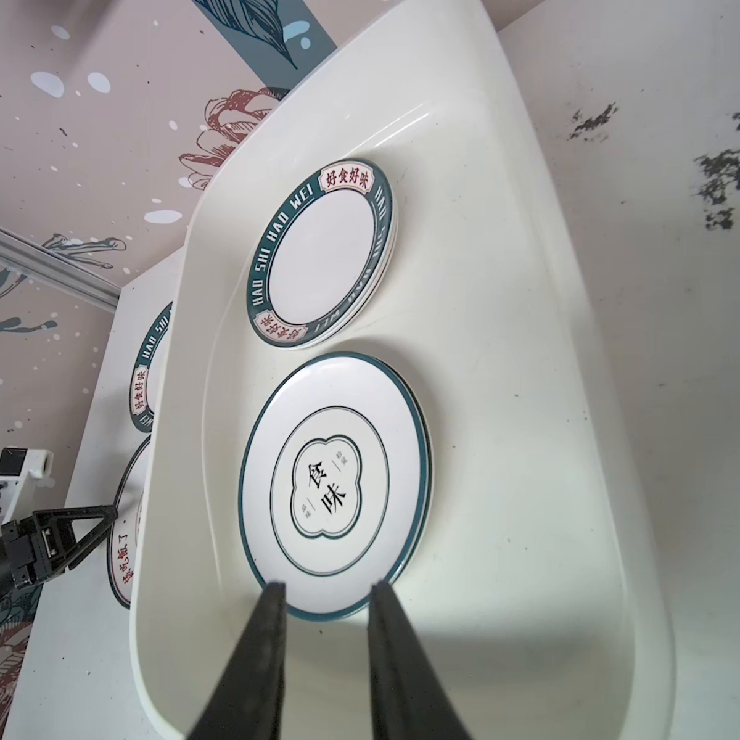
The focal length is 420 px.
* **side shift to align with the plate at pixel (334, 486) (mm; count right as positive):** +9
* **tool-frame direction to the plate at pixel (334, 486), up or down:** down
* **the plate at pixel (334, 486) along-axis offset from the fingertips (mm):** 178
